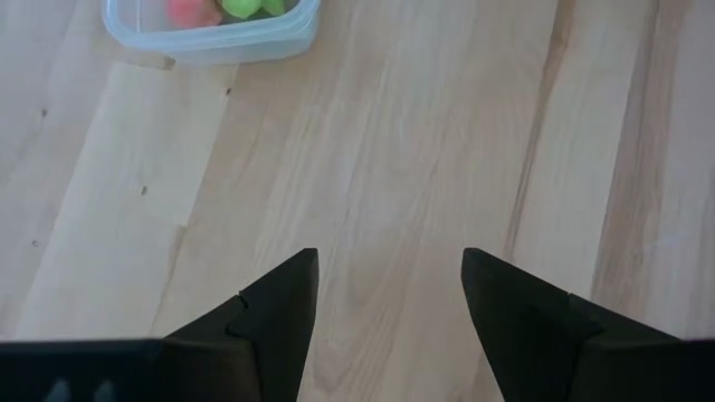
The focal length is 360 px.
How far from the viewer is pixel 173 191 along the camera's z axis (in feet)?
0.755

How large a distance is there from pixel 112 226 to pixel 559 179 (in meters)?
0.275

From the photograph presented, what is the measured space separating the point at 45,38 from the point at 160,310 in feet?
0.722

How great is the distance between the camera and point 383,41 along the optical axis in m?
0.227

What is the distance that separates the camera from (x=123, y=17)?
194mm

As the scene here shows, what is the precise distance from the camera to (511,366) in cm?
8.0

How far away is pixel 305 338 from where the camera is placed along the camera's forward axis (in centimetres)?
9.0

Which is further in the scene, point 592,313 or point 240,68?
point 240,68

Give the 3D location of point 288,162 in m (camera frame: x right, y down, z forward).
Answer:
(-0.044, -0.026, 0.223)

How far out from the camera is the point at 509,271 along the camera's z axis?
0.289 feet

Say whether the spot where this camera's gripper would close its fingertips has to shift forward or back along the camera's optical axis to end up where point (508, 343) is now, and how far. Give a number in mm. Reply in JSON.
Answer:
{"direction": "back", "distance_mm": 29}

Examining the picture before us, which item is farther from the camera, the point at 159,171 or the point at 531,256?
the point at 159,171

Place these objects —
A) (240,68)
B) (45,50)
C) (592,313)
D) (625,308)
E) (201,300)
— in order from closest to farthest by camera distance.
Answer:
(592,313)
(625,308)
(201,300)
(240,68)
(45,50)

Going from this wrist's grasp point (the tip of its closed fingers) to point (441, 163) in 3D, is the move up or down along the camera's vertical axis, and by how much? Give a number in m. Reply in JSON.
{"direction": "up", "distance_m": 0.043}

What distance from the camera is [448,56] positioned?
0.219 metres

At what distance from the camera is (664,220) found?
19.0 centimetres

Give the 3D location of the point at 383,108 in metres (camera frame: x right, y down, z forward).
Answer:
(0.014, -0.058, 0.220)

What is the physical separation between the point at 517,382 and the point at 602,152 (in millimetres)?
172

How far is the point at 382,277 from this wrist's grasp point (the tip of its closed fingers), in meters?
0.098

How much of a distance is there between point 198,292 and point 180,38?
0.143 metres

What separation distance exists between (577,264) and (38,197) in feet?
1.117

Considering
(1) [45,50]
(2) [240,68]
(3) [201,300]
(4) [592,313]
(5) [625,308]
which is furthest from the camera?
(1) [45,50]

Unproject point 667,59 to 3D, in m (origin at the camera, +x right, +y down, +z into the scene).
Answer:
(0.174, -0.082, 0.202)

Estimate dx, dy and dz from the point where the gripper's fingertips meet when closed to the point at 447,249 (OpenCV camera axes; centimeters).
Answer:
(3.9, 0.6, 9.3)

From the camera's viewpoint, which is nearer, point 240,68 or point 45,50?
point 240,68

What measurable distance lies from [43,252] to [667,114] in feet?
1.280

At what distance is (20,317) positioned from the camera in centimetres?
23.1
